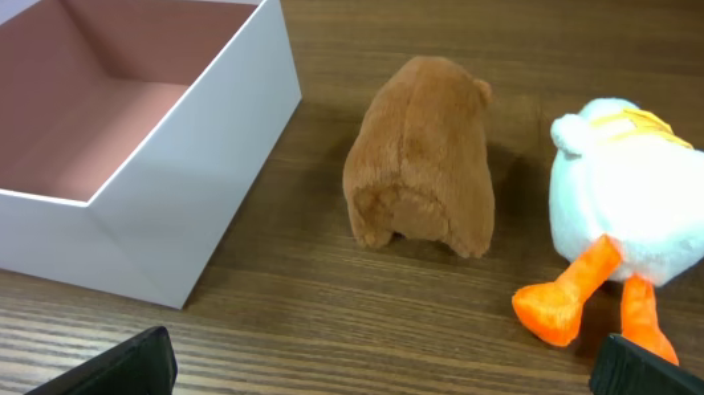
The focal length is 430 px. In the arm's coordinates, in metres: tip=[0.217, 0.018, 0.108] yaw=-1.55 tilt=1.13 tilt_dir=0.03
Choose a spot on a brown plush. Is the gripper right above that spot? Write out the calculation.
Brown plush: at (416, 184)
Where the gripper would land: below the picture
Gap right in the picture ≈ 0.010 m
Gap up in the picture ≈ 0.101 m
Picture right, in the arm's axes = (cos(yaw), sin(yaw)) = (cos(-1.55), sin(-1.55)) = (0.021, -1.000)
Picture up, in the arm's axes = (-sin(yaw), cos(yaw)) = (1.000, 0.021)
Move = gap right · picture right + gap up · picture up = 0.010 · (0.021, -1.000) + 0.101 · (1.000, 0.021) = (0.101, -0.008) m
Target = tip + move = (0.217, 0.018) + (0.101, -0.008) = (0.318, 0.010) m
Distance to move = √(0.101² + (-0.008)²) = 0.101 m
Lined up (within 0.02 m)? 0.101 ≥ 0.02, so no
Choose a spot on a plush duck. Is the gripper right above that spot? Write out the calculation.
Plush duck: at (652, 198)
Where the gripper would land: below the picture
Gap right in the picture ≈ 0.118 m
Gap up in the picture ≈ 0.090 m
Picture right, in the arm's axes = (cos(yaw), sin(yaw)) = (cos(-1.55), sin(-1.55)) = (0.021, -1.000)
Picture up, in the arm's axes = (-sin(yaw), cos(yaw)) = (1.000, 0.021)
Move = gap right · picture right + gap up · picture up = 0.118 · (0.021, -1.000) + 0.090 · (1.000, 0.021) = (0.092, -0.116) m
Target = tip + move = (0.217, 0.018) + (0.092, -0.116) = (0.309, -0.098) m
Distance to move = √(0.092² + (-0.116)²) = 0.148 m
Lined up (within 0.02 m)? 0.148 ≥ 0.02, so no
